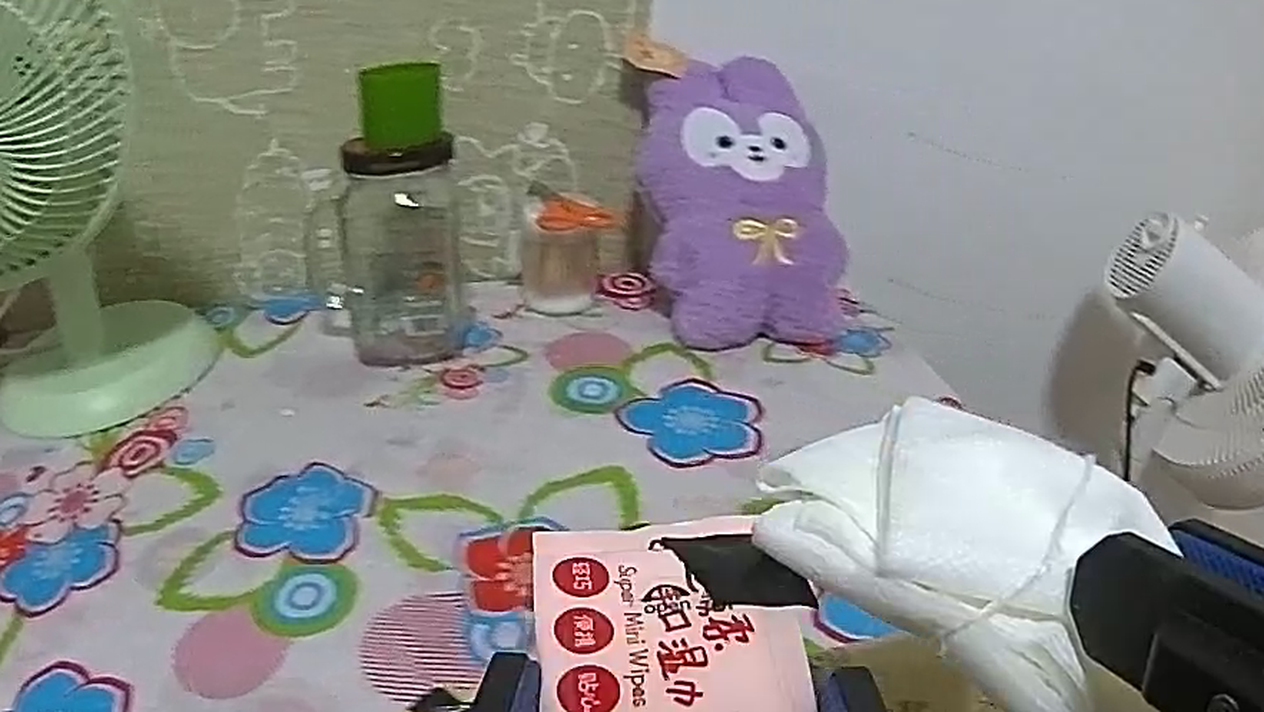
Looking through the camera, which side of the plush does the green cap near (397, 90) sit on, left or right?
Left.
Suppose the image were accidentally flipped horizontally. Would the plush then show up to the left or right of the green cap near (397, 90)?
Left.
Cropping away the lower part of the picture bit by bit, which of the green cap near (397, 90) or the plush is the last to remain?
The green cap.
